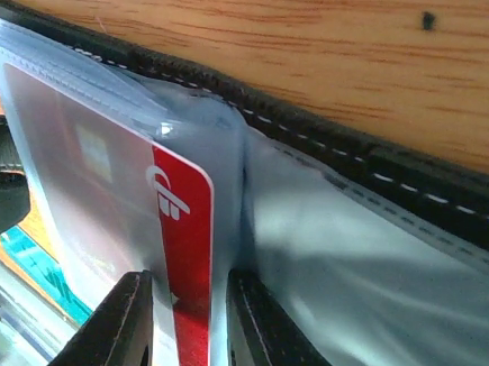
<question>How far does the card holder @ <406, 259> sit to either side of the jaws? [millimeters]</question>
<answer>right 27</answer>
